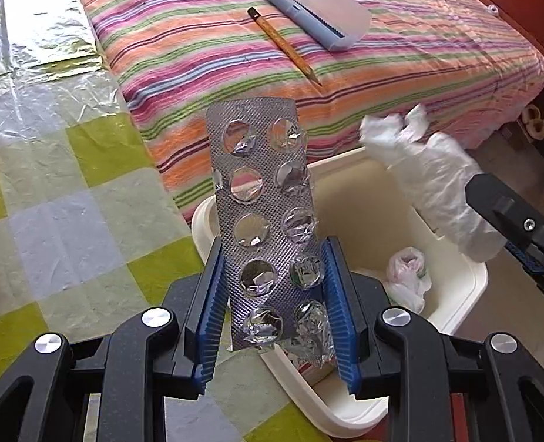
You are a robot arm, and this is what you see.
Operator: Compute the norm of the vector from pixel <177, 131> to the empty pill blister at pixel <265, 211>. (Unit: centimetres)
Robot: 19.8 centimetres.
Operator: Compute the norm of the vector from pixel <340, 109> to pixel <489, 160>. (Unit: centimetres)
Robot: 139.9 centimetres.
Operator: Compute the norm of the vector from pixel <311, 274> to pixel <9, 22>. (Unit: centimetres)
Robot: 37.6 centimetres.
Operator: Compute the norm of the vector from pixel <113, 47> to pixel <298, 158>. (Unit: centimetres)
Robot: 30.3 centimetres.
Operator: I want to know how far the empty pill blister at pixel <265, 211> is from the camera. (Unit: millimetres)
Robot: 113 millimetres.
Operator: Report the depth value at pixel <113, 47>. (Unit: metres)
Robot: 0.313 metres.
